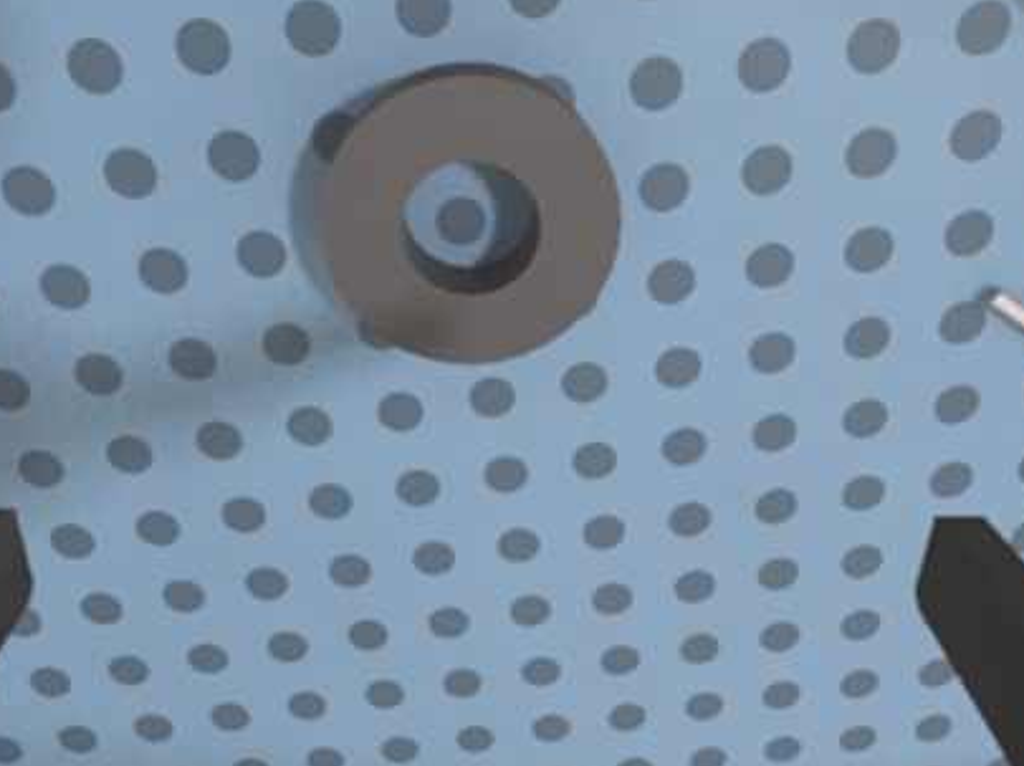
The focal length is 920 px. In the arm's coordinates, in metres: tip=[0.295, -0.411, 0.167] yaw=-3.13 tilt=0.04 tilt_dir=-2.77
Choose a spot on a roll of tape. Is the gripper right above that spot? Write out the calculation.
Roll of tape: at (499, 289)
Spot straight below the gripper: (458, 215)
Offset right in the picture ≈ 0.010 m
Offset up in the picture ≈ -0.012 m
Picture right, in the arm's axes = (cos(yaw), sin(yaw)) = (cos(-3.13), sin(-3.13)) = (-1.000, -0.012)
Picture up, in the arm's axes = (-sin(yaw), cos(yaw)) = (0.012, -1.000)
Move = offset right × picture right + offset up × picture up = 0.010 × (-1.000, -0.012) + (-0.012) × (0.012, -1.000) = (-0.010, 0.012) m
Target = tip + move = (0.295, -0.411) + (-0.010, 0.012) = (0.285, -0.399) m
Distance to move = √((-0.010)² + 0.012²) = 0.016 m
Lined up (within 0.02 m)? 0.016 < 0.02, so yes
